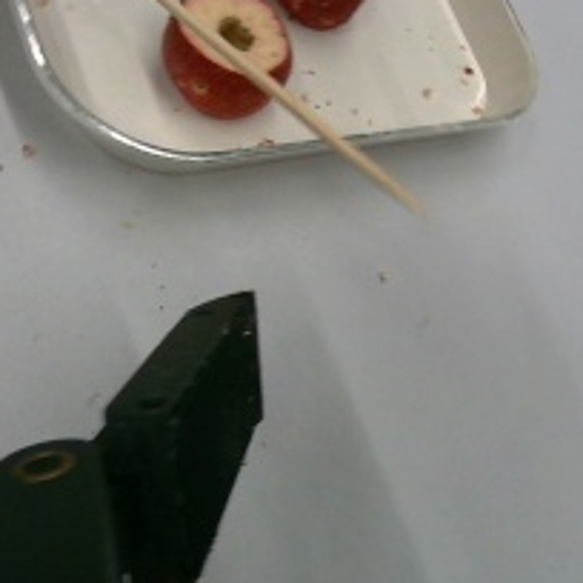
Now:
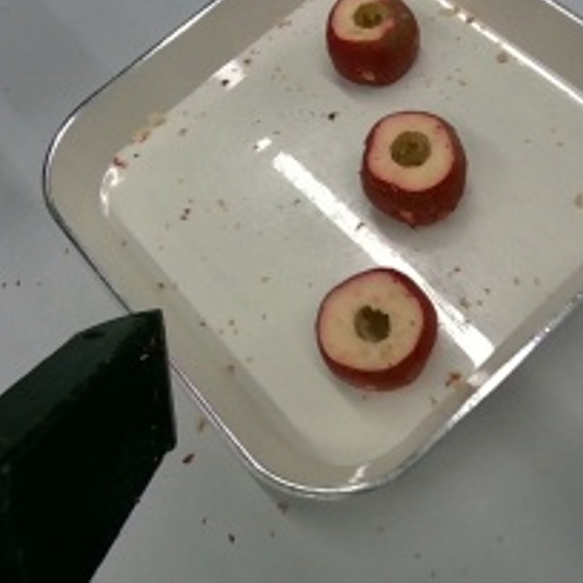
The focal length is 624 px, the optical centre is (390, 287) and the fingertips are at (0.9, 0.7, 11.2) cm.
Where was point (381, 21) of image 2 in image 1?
out of view
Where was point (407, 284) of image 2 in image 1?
[283, 27]
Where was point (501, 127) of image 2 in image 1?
[395, 7]
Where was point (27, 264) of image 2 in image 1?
out of view
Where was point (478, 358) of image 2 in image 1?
[298, 142]
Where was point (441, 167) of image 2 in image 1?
out of view
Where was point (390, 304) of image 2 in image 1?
[260, 30]
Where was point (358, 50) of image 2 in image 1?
out of view
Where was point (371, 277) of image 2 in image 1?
[255, 1]
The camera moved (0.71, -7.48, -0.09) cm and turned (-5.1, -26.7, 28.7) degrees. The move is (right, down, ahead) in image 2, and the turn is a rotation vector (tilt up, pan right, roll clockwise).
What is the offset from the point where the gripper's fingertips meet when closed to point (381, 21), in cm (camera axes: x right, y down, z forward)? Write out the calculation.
Same point in image 1: out of view, so can't triangulate
Depth ≈ 19.5 cm
Right of the camera = (x − centre x) × depth ÷ focal length = (381 − 390) × 19.5 ÷ 624 = -0.3 cm
Down from the camera = (y − centre y) × depth ÷ focal length = (21 − 287) × 19.5 ÷ 624 = -8.3 cm
Offset = (right, down, depth) − fingertips = (-0.3, -8.3, 19.5) − (0.9, 0.7, 11.2) = (-1.2, -9.0, 8.3) cm
Would closing now pinch that exact spot? no
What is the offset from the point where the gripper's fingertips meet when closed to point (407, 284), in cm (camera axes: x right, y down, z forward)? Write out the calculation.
Same point in image 1: (283, 27)
Lens distortion: small
Without the rotation = (283, 27) rotated by (5.1, 26.7, -28.7) degrees = (437, -20)
Shift in y = -20 − 284 = -304 px
Pixels from centre = -20 − 287 = -307 px
Depth = (focal length × move down − pixels from centre × move ahead) ÷ shift = (624 × (-7.48) − (-307) × (-0.09)) ÷ (-304) = (-4667.52 − 27.63) ÷ (-304) = -4695.15 ÷ (-304) = 15.4 cm
Right of the camera = (x − centre x) × depth ÷ focal length = (407 − 390) × 15.4 ÷ 624 = 0.4 cm
Down from the camera = (y − centre y) × depth ÷ focal length = (284 − 287) × 15.4 ÷ 624 = -0.1 cm
Offset = (right, down, depth) − fingertips = (0.4, -0.1, 15.4) − (0.9, 0.7, 11.2) = (-0.5, -0.8, 4.2) cm
Would closing now pinch that exact spot? no
